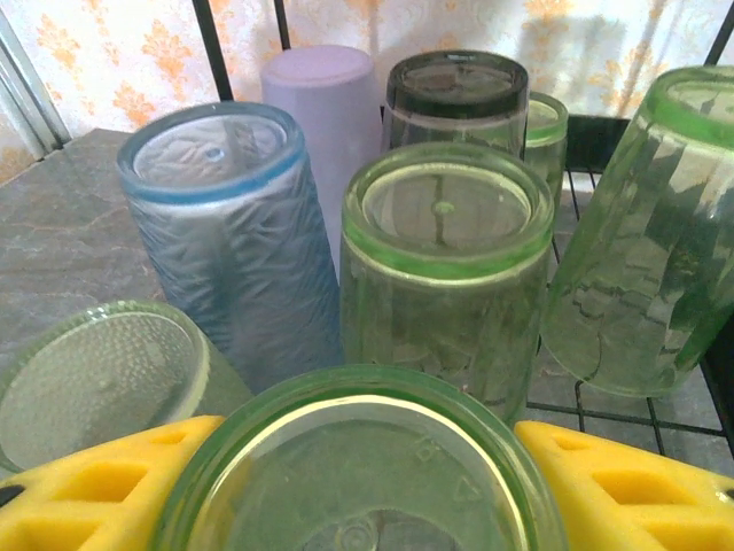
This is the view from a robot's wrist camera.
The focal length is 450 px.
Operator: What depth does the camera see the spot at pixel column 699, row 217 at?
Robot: Approx. 6.4 inches.
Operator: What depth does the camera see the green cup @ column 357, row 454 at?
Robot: Approx. 2.9 inches.
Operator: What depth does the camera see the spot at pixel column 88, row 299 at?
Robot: Approx. 13.2 inches.
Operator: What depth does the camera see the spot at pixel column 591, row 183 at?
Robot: Approx. 14.9 inches.
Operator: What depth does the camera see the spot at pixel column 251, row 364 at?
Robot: Approx. 7.1 inches.
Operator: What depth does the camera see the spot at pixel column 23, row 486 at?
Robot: Approx. 2.5 inches.
